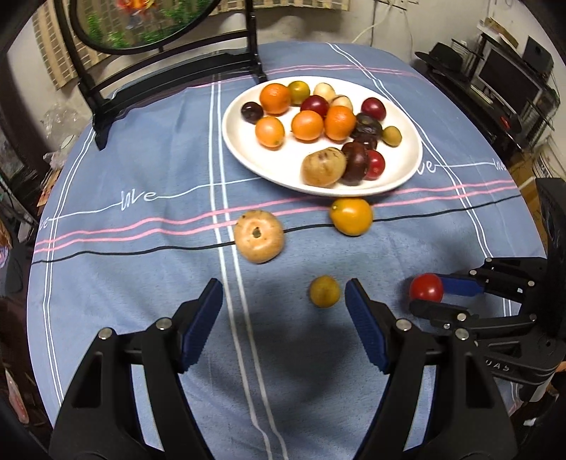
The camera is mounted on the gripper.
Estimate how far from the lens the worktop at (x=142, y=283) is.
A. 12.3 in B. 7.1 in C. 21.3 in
B.
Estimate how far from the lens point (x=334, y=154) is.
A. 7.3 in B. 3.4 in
A.
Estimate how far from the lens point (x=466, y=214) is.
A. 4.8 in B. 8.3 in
B.
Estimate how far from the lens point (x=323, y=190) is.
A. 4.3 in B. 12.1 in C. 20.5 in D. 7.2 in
D.
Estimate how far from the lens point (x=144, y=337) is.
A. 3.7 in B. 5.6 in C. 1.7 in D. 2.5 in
D.
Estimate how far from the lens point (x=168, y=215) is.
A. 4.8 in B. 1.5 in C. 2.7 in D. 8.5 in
D.
